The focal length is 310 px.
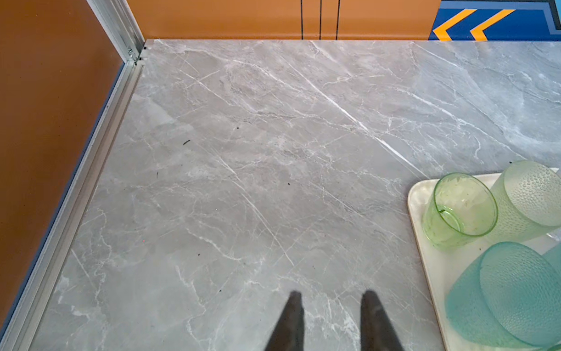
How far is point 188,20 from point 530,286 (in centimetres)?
65.8

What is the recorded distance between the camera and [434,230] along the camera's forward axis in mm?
357

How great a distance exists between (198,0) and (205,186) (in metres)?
0.34

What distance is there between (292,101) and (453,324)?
0.38 meters

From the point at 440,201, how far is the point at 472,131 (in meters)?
0.17

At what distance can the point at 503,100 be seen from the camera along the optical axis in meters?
0.49

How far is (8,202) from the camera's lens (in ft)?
1.42

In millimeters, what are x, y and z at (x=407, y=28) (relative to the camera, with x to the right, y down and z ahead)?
(267, -290, 585)

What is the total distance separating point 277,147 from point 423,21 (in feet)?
1.32

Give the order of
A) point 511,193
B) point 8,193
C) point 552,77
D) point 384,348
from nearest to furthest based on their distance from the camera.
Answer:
point 384,348 < point 511,193 < point 8,193 < point 552,77

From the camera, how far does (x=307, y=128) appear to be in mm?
499

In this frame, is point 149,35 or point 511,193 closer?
point 511,193

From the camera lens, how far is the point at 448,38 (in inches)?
23.48

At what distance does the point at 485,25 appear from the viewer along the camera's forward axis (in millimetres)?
565

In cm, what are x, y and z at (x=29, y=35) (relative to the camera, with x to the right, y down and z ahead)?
(-32.3, -17.6, 44.8)

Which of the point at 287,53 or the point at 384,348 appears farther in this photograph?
the point at 287,53

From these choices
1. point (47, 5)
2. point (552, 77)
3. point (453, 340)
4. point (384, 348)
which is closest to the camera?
point (384, 348)

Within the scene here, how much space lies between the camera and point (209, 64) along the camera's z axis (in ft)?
1.92

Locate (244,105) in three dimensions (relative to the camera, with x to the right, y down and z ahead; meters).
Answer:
(-0.059, -0.113, 0.532)

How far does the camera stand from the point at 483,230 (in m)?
0.33

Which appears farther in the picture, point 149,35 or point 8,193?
point 149,35

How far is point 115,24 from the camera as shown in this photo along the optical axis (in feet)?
1.98

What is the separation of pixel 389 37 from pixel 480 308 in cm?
52.4
